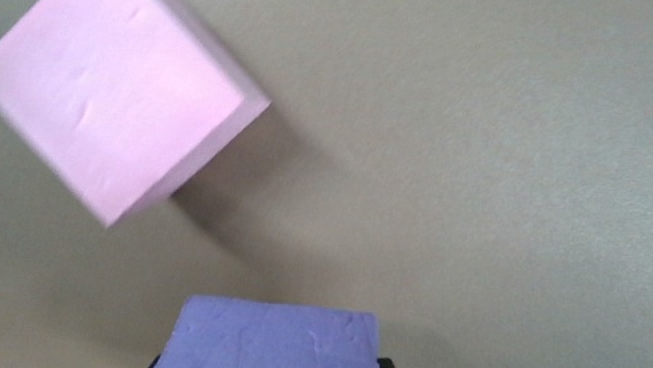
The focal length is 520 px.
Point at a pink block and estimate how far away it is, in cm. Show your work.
Location: (123, 94)
Edges: (41, 156), (187, 18)
Apparent span = √((187 - 41)² + (156 - 18)²) = 201 px
Real span ≈ 6.2 cm
Depth = focal length · real span / apparent span = 520 · 6.2 / 201 = 16.0 cm
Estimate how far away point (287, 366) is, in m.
0.14
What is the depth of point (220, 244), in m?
0.22
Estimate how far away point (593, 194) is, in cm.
20.7
